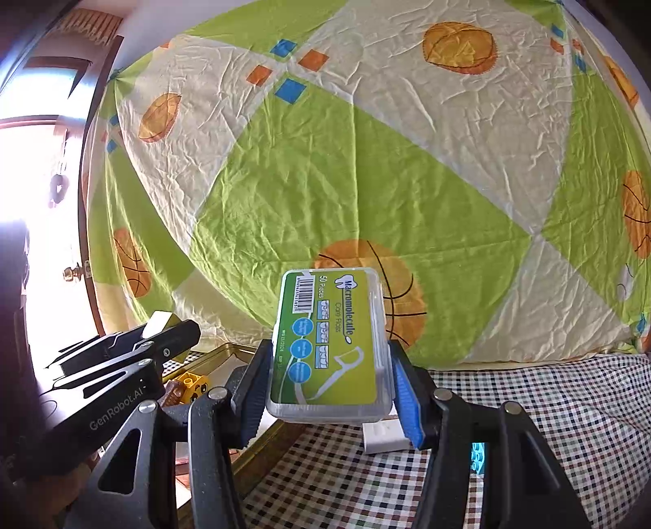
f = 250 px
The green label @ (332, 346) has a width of 4.2 cm.
